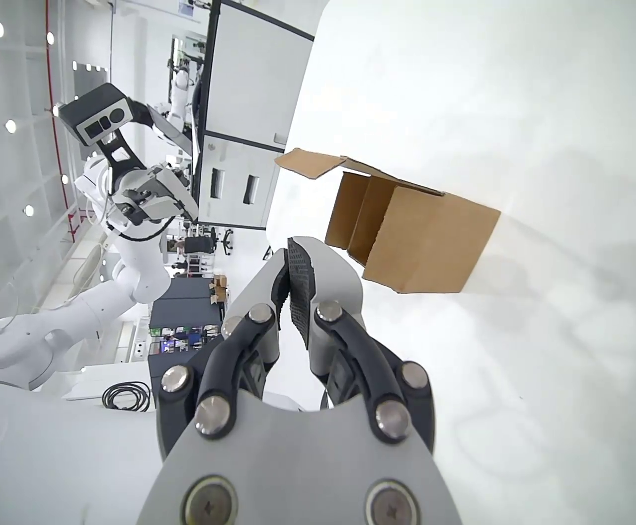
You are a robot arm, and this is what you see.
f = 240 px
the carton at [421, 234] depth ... 6.5 inches
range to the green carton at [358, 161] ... not in this picture
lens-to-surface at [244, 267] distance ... 136.6 inches
